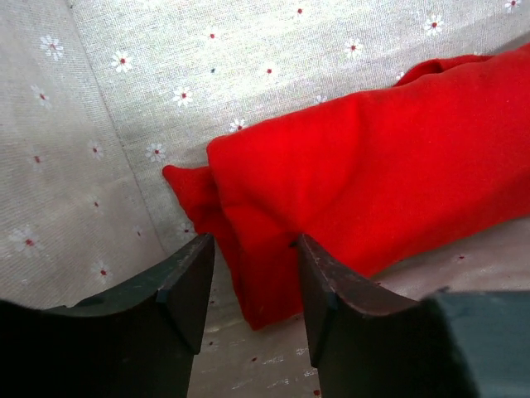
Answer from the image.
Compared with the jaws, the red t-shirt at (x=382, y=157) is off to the right.
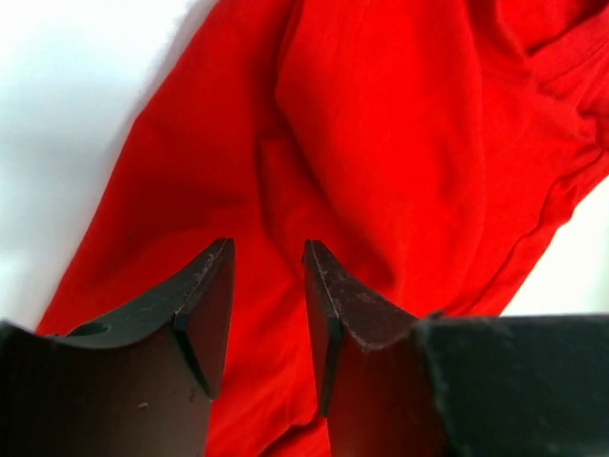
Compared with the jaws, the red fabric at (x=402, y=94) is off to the right.
